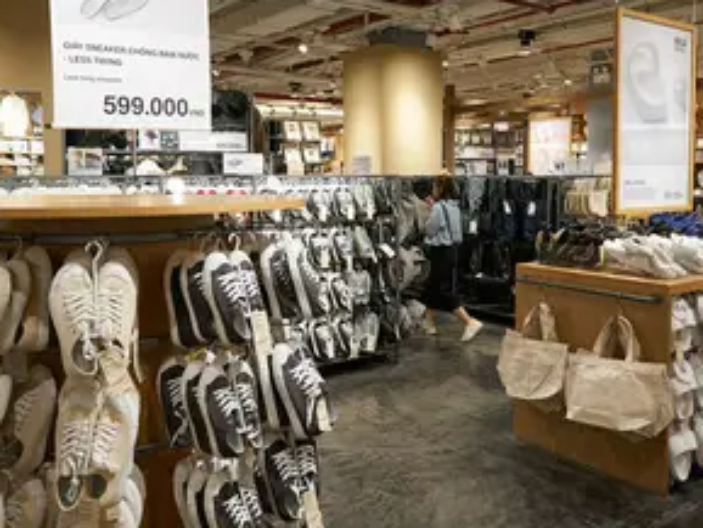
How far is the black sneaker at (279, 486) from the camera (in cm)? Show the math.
Opposite edges: (279, 439), (288, 523)
Physical size across the line of sight ≈ 24.7 cm
Size in pixels = √((288 - 279)² + (523 - 439)²) = 84 px
Focal length ≈ 690 px
Depth = focal length × physical size / size in pixels = 690 × 24.7 / 84 = 202.9 cm
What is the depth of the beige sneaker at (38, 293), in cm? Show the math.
Opposite edges: (39, 246), (32, 352)
Physical size across the line of sight ≈ 27.6 cm
Size in pixels = √((39 - 32)² + (352 - 246)²) = 106 px
Depth = focal length × physical size / size in pixels = 690 × 27.6 / 106 = 179.7 cm
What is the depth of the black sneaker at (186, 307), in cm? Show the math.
Opposite edges: (181, 251), (188, 349)
Physical size across the line of sight ≈ 26.7 cm
Size in pixels = √((188 - 181)² + (349 - 251)²) = 98 px
Depth = focal length × physical size / size in pixels = 690 × 26.7 / 98 = 188.0 cm
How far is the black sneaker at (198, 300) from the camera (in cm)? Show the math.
Opposite edges: (192, 259), (207, 344)
Physical size across the line of sight ≈ 23.0 cm
Size in pixels = √((207 - 192)² + (344 - 259)²) = 86 px
Depth = focal length × physical size / size in pixels = 690 × 23.0 / 86 = 184.5 cm
